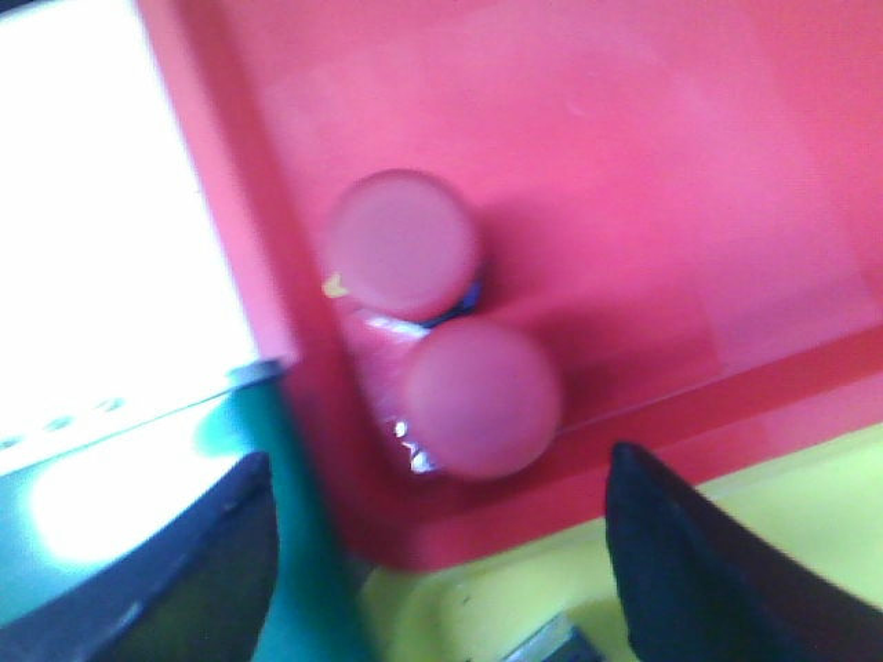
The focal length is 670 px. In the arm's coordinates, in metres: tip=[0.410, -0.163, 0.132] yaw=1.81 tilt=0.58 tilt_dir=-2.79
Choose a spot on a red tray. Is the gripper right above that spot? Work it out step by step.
Red tray: at (667, 162)
Spot straight below the gripper: (459, 492)
Offset right in the image: about 0.069 m
Offset up in the image: about 0.102 m
Image right, in the arm's axes = (cos(yaw), sin(yaw)) = (cos(1.81), sin(1.81)) = (-0.237, 0.972)
Image up, in the arm's axes = (-sin(yaw), cos(yaw)) = (-0.972, -0.237)
Move = offset right * image right + offset up * image up = 0.069 * (-0.237, 0.972) + 0.102 * (-0.972, -0.237) = (-0.115, 0.043) m
Target = tip + move = (0.410, -0.163) + (-0.115, 0.043) = (0.295, -0.120) m
Length of the move = sqrt((-0.115)^2 + 0.043^2) = 0.123 m
Lined up (within 0.02 m)? 0.123 >= 0.02, so no
